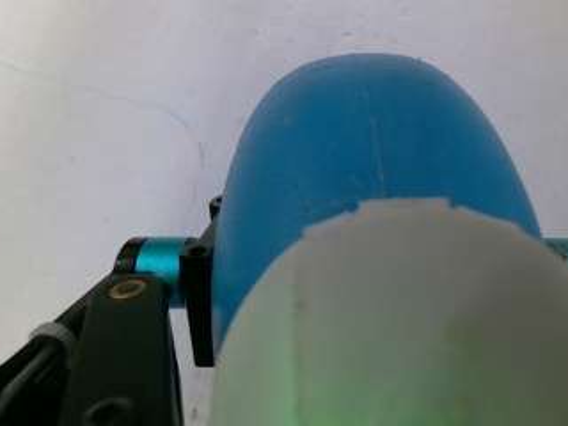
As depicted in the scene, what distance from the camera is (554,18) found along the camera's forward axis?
0.204 m

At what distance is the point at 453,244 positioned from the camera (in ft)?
0.212

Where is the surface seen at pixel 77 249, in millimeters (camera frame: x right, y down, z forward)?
(-124, 22, 243)

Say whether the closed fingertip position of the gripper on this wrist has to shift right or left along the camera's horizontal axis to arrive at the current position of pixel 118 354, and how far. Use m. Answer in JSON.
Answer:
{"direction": "left", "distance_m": 0.050}

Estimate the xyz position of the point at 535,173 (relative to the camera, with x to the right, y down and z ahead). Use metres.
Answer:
(0.139, -0.022, 0.201)

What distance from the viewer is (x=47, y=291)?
0.803ft

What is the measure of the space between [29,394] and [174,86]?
0.650 feet

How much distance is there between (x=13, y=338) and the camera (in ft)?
0.810

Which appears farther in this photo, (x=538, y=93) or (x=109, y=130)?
(x=109, y=130)

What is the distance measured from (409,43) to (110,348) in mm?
216

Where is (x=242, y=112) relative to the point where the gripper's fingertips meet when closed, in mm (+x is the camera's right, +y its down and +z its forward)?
(-44, -61, 121)

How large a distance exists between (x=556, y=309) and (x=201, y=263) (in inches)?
3.09

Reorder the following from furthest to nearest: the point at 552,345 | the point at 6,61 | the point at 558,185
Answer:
the point at 6,61
the point at 558,185
the point at 552,345

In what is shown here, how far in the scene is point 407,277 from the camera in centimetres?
6.2

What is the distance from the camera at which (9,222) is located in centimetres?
25.1

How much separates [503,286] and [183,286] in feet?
0.248

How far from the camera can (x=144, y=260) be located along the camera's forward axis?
0.106 metres

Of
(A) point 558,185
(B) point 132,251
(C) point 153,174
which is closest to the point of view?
(B) point 132,251

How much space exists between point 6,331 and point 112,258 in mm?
80

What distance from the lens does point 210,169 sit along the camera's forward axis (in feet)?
0.762

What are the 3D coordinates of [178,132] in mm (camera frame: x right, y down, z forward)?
(-62, -48, 237)

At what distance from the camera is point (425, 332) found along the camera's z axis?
57mm

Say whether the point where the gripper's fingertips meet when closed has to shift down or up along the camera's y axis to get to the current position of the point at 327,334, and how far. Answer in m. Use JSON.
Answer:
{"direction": "down", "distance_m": 0.017}

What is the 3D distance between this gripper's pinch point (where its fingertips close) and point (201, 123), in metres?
0.153

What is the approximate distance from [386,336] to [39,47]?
0.286m

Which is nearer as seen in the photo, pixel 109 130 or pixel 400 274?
pixel 400 274
